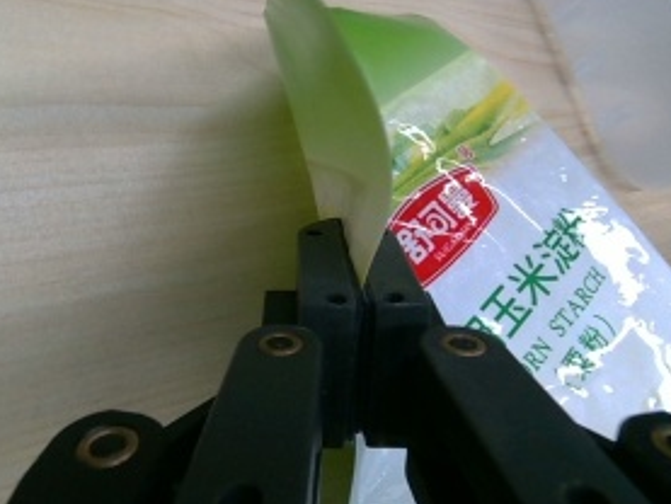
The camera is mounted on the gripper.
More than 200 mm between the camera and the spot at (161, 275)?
nope
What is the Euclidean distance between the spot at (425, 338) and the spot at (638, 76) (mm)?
189 mm
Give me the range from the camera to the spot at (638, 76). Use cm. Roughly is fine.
21 cm
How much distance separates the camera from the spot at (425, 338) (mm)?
78 mm
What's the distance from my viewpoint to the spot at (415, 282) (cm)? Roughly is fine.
9 cm
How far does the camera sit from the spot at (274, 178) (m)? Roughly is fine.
0.14 m
